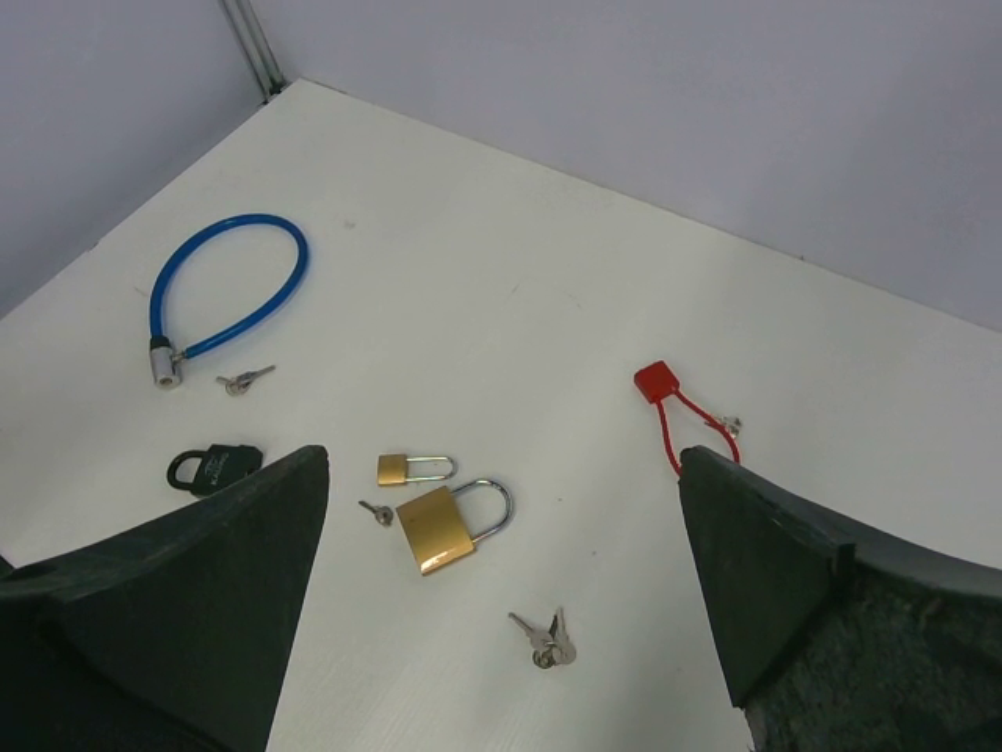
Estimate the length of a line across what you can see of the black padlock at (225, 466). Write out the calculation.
Actual size ≈ 9.4 cm
Edge pixels: (168, 479), (261, 459)
Apparent size = √((261 - 168)² + (479 - 459)²) = 95 px
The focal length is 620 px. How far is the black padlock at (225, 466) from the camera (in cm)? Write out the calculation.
Depth = focal length · actual size / apparent size = 620 · 9.4 / 95 = 61.3 cm
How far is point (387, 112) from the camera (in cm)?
87.0
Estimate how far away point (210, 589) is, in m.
0.090
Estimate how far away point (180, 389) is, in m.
0.653
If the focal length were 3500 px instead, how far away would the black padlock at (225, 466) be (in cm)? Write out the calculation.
Depth = focal length · actual size / apparent size = 3500 · 9.4 / 95 = 346.3 cm
